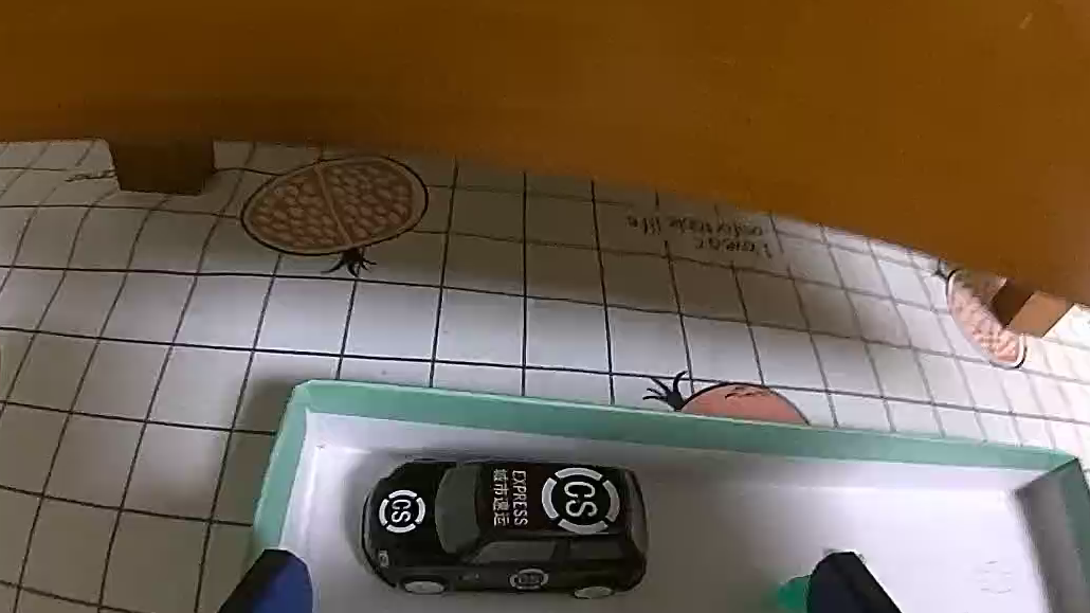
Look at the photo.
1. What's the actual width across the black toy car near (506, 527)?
1.3 inches
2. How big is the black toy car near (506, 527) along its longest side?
2.9 inches
